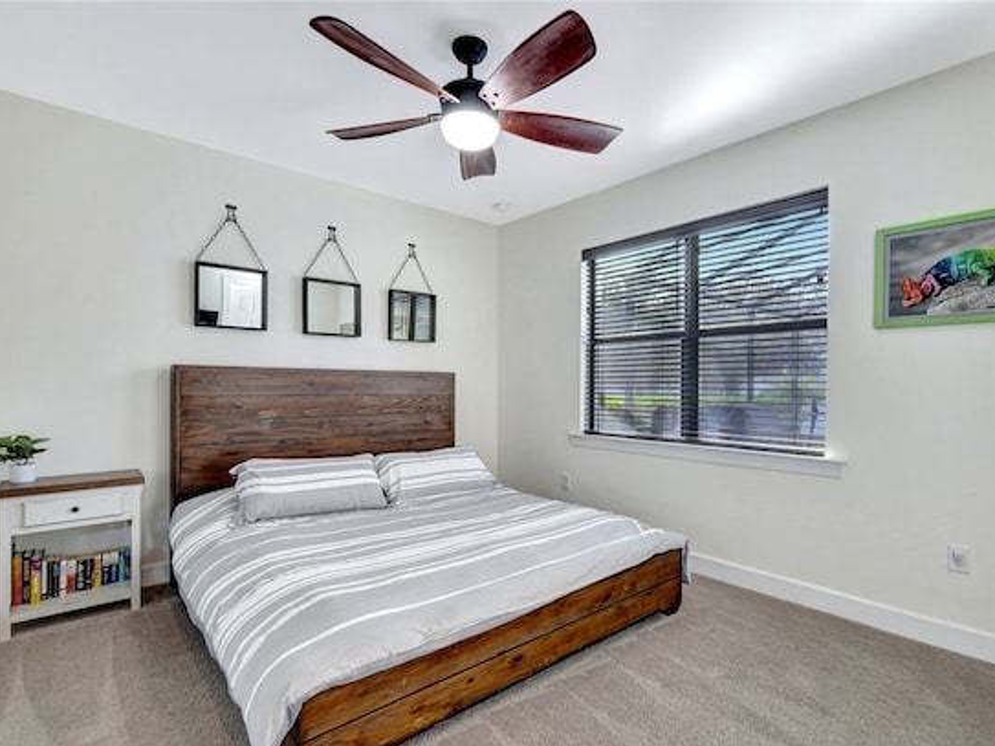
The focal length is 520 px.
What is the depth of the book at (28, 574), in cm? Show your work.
Edge pixels: (28, 551), (30, 603)
True size ≈ 25.0 cm
Apparent size = √((30 − 28)² + (603 − 551)²) = 52 px
Depth = focal length × true size ÷ apparent size = 520 × 25.0 ÷ 52 = 250.0 cm
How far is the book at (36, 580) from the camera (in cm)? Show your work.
Edge pixels: (36, 550), (36, 603)
True size ≈ 25.4 cm
Apparent size = 603 − 550 = 53 px
Depth = focal length × true size ÷ apparent size = 520 × 25.4 ÷ 53 = 249.2 cm
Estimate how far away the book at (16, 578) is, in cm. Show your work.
Edge pixels: (15, 543), (15, 606)
True size ≈ 30.0 cm
Apparent size = 606 − 543 = 63 px
Depth = focal length × true size ÷ apparent size = 520 × 30.0 ÷ 63 = 247.6 cm
